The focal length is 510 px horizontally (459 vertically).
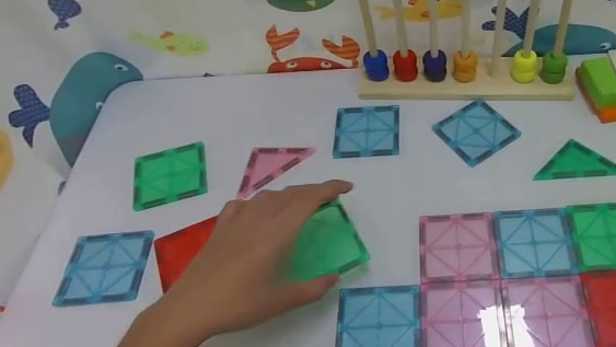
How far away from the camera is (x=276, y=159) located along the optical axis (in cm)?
61.0

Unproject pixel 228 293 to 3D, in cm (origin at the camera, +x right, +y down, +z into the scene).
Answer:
(-5.1, 9.2, 40.2)

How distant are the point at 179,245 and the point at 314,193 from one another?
197 mm

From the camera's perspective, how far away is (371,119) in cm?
60.9

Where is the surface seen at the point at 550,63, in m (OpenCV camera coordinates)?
(0.275, -0.139, 0.537)

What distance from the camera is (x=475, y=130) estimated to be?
56.6cm

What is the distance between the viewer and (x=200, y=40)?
652 mm

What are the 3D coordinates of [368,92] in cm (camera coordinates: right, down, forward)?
(7.2, -11.0, 63.0)

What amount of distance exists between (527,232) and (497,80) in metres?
0.217

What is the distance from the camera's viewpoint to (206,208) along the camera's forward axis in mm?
604

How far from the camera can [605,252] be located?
0.454 metres

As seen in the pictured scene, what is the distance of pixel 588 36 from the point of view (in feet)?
1.841

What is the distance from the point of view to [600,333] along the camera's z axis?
0.420 m

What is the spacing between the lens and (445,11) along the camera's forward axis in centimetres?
53.5

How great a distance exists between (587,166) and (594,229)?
0.080 meters
